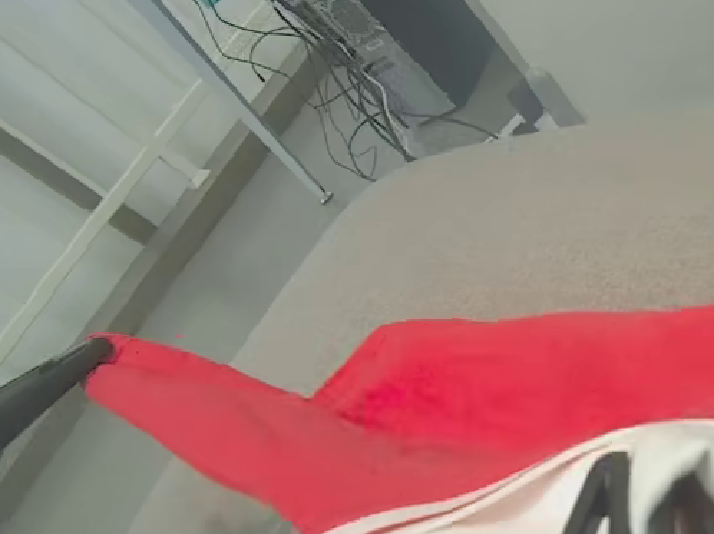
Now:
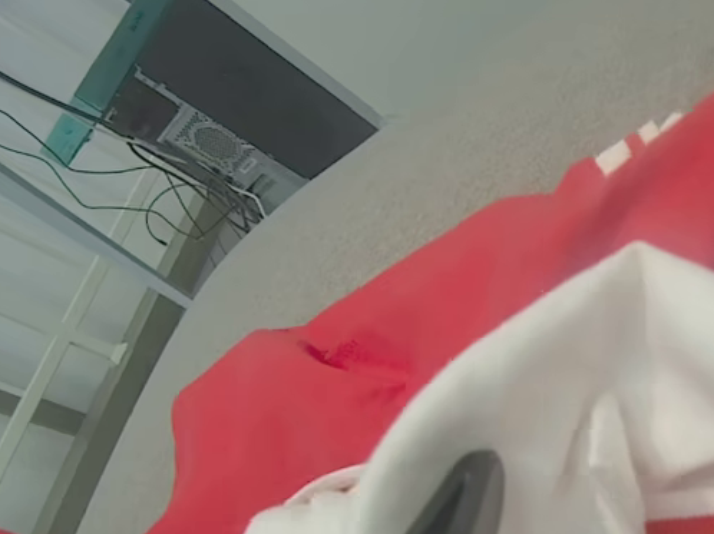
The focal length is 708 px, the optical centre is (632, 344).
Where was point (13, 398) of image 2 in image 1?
[94, 196]
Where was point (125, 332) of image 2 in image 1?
[209, 159]
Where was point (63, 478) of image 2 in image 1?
[129, 281]
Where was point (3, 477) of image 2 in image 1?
[71, 264]
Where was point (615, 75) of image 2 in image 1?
out of view
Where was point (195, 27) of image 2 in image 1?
out of view
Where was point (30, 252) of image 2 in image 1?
[137, 59]
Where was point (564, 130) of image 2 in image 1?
out of view
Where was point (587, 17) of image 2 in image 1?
out of view
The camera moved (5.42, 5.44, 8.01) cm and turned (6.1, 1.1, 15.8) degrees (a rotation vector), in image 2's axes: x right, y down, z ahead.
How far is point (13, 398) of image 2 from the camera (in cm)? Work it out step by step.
Same point in image 1: (94, 196)
Lens distortion: too large to triangulate
Depth ~ 145.6 cm
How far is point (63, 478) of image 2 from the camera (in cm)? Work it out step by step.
Same point in image 1: (129, 281)
Lens distortion: too large to triangulate
Depth ~ 147.6 cm
